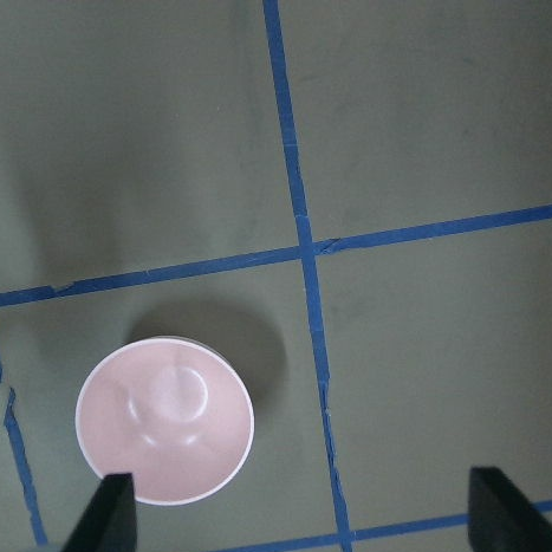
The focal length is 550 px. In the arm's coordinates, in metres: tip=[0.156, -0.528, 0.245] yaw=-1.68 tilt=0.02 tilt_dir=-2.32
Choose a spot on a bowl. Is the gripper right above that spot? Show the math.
Bowl: at (164, 408)
Going straight down, the gripper lands at: (270, 323)
Gap right in the picture ≈ -0.083 m
Gap up in the picture ≈ -0.063 m
Picture right, in the arm's axes = (cos(yaw), sin(yaw)) = (cos(-1.68), sin(-1.68)) = (-0.109, -0.994)
Picture up, in the arm's axes = (-sin(yaw), cos(yaw)) = (0.994, -0.109)
Move = gap right * picture right + gap up * picture up = -0.083 * (-0.109, -0.994) + (-0.063) * (0.994, -0.109) = (-0.054, 0.089) m
Target = tip + move = (0.156, -0.528) + (-0.054, 0.089) = (0.102, -0.439) m
Distance to move = sqrt((-0.054)^2 + 0.089^2) = 0.104 m
Lined up (within 0.02 m)? 0.104 >= 0.02, so no
